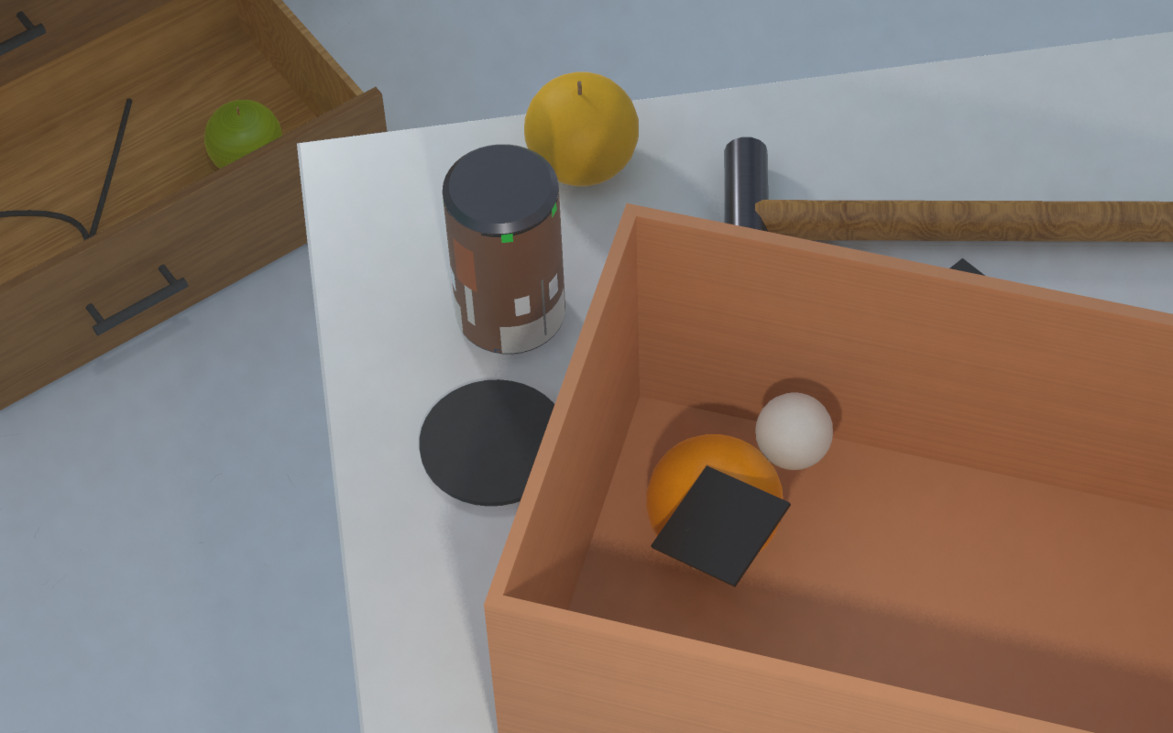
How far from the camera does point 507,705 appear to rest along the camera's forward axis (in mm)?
1399

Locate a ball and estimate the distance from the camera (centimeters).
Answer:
[794,431], 148.4 centimeters

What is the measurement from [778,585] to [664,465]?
0.097 meters

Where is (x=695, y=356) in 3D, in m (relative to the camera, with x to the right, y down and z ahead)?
(0.062, -0.005, 1.549)

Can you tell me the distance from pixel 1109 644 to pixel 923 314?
21.1 centimetres

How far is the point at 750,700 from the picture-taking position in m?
1.323

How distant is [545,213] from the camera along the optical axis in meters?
1.529

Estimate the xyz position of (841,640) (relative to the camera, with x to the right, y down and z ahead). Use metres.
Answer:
(0.140, 0.151, 1.495)

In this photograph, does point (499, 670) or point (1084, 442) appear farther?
point (1084, 442)

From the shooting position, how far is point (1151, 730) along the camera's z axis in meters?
1.458

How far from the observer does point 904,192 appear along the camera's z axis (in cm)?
168.4

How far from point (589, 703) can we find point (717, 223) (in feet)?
0.883

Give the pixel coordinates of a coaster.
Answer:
(485, 441)

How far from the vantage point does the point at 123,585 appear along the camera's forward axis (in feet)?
8.497

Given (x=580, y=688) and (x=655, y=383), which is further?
(x=655, y=383)

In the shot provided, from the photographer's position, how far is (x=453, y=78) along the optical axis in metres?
2.958

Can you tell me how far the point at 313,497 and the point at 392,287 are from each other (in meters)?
1.017

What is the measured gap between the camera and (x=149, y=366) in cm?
274.2

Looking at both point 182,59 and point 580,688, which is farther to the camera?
point 182,59
